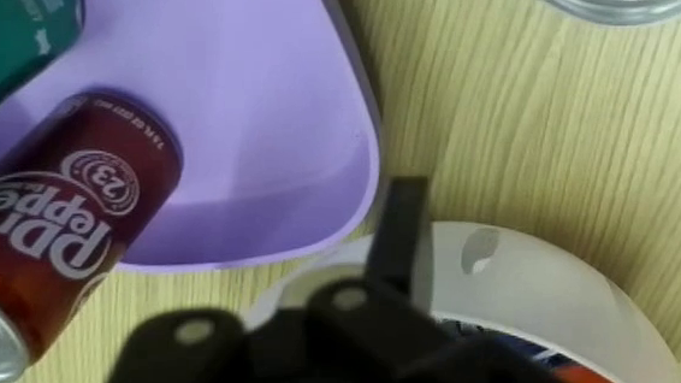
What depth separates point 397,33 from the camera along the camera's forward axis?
0.319m

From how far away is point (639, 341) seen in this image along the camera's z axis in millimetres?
286

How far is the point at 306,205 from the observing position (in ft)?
1.225

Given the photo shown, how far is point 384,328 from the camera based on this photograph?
10.8cm

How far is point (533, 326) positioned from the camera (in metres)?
0.269

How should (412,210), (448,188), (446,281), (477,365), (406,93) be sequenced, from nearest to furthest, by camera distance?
(477,365) < (412,210) < (446,281) < (406,93) < (448,188)

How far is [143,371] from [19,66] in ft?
0.805

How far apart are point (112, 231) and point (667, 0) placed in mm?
237

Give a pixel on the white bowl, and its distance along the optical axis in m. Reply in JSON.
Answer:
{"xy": [555, 274], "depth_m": 0.292}

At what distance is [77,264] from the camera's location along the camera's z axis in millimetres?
331

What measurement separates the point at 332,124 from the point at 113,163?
0.270 feet

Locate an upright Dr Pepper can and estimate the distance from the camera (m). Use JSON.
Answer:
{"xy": [43, 228], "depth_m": 0.324}

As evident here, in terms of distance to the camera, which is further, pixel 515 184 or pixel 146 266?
pixel 146 266

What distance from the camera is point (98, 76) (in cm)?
37.7

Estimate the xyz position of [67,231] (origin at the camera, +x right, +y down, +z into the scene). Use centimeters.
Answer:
(-9.2, 1.3, 33.0)

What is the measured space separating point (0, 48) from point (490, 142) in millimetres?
172

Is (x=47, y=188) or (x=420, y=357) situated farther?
(x=47, y=188)

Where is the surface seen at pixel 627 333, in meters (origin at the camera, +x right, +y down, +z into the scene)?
(0.094, 0.047, 0.283)

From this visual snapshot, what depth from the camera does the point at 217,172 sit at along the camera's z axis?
1.282ft
